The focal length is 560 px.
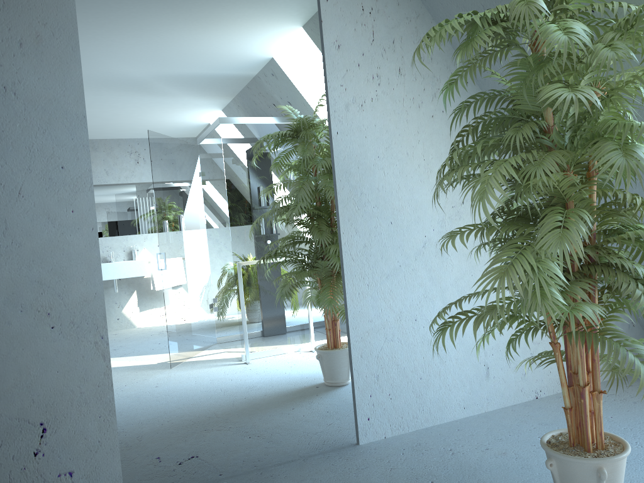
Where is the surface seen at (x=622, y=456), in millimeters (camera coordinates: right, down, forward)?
(976, 697, 1809)

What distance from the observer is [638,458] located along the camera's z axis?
7.68 feet

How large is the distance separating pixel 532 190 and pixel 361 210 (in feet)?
3.75

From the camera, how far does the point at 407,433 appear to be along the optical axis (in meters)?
2.85

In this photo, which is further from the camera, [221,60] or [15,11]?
[221,60]

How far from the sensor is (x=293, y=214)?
104 inches

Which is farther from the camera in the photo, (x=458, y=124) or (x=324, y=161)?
(x=458, y=124)

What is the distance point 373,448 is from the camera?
2.70m

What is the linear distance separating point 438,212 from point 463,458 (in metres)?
1.21

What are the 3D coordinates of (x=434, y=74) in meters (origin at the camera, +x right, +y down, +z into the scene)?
(0.60, -0.89, 2.96)

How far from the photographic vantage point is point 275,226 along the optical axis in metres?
2.62

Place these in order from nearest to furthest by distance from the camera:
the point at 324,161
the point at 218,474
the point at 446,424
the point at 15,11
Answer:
the point at 15,11
the point at 218,474
the point at 324,161
the point at 446,424

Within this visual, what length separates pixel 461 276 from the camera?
300 cm

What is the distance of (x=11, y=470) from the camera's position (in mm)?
2169

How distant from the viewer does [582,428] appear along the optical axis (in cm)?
189

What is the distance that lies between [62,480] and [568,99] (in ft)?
7.51

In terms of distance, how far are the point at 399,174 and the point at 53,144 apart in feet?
5.25

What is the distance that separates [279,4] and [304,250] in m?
1.17

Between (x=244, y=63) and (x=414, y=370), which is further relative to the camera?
(x=414, y=370)

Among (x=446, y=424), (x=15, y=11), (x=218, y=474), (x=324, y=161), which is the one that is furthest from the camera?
(x=446, y=424)

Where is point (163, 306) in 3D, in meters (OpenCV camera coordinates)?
(-0.69, 0.28, 2.41)

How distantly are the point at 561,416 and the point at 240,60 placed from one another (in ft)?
7.87

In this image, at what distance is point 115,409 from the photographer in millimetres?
2318
